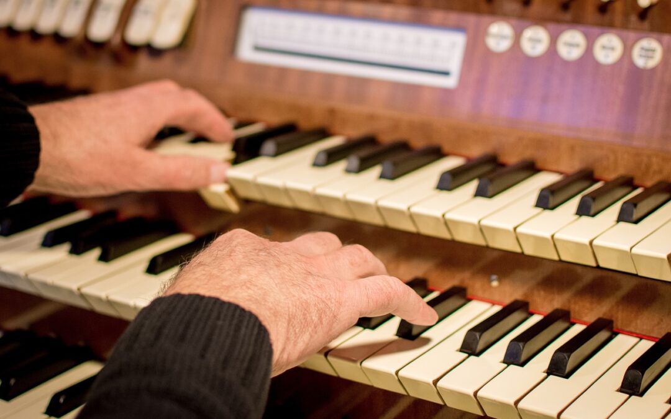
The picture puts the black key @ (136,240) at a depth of 910 mm.
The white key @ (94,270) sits 872 mm from the camera.
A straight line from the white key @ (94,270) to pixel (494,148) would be 290 mm long.
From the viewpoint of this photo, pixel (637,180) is 800 mm away.
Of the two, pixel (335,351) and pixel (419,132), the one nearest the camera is pixel (335,351).
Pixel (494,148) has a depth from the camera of 851 mm.
